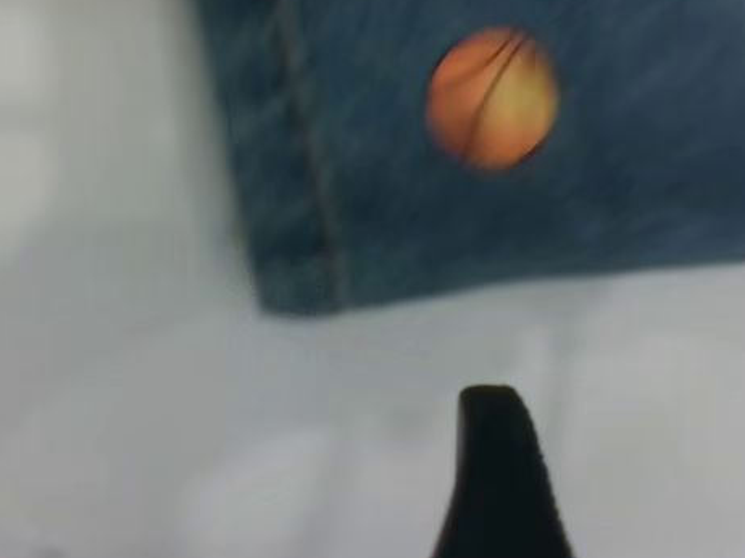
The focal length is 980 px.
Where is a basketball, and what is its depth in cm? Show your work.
Position in the image: (492, 99)
Opposite edges: (444, 149), (542, 51)
Apparent size = √((542 − 444)² + (149 − 51)²) = 139 px
Real size ≈ 2.8 cm
Depth = focal length × real size ÷ apparent size = 980 × 2.8 ÷ 139 = 19.7 cm
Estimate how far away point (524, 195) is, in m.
0.206
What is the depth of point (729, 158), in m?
0.214
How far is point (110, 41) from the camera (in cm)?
19.0
